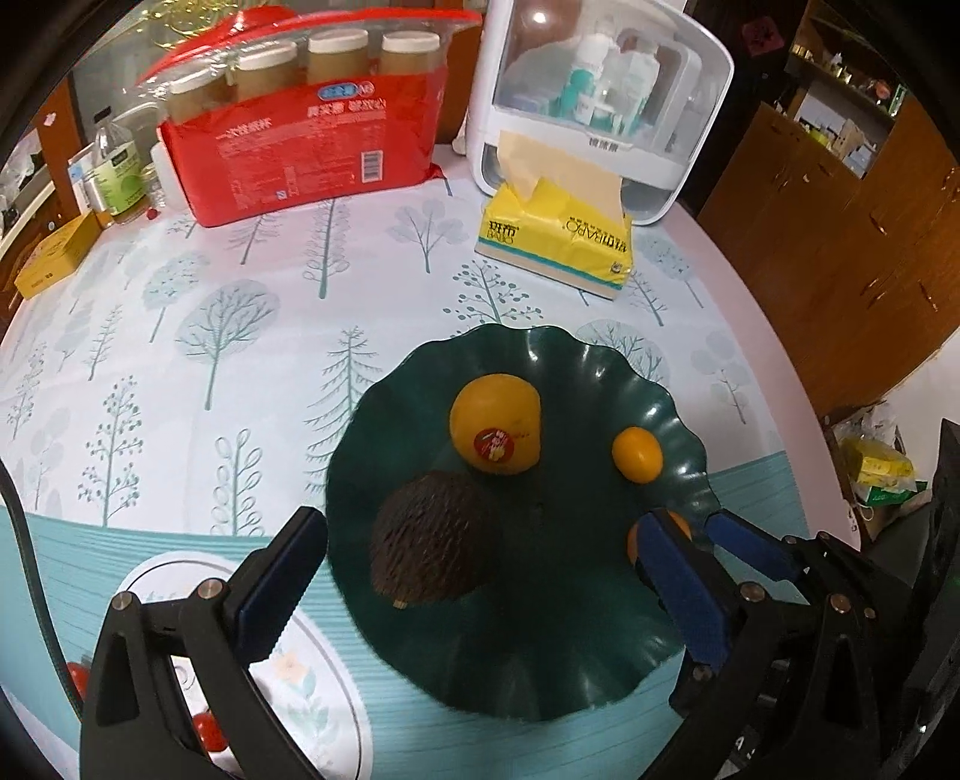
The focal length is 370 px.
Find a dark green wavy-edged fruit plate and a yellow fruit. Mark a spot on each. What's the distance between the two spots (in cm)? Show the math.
Dark green wavy-edged fruit plate: at (564, 632), depth ≈ 17.4 cm
Yellow fruit: at (495, 415), depth ≈ 18.0 cm
Gap in the image plane ≈ 12.8 cm
Depth gap = 18.0 - 17.4 = 0.6 cm
Total distance = sqrt(gap in the image plane^2 + depth gap^2) = sqrt(12.8^2 + 0.6^2) = 12.8 cm
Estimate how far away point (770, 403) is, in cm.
29.2
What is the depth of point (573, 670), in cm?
15.8
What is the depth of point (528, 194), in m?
0.264
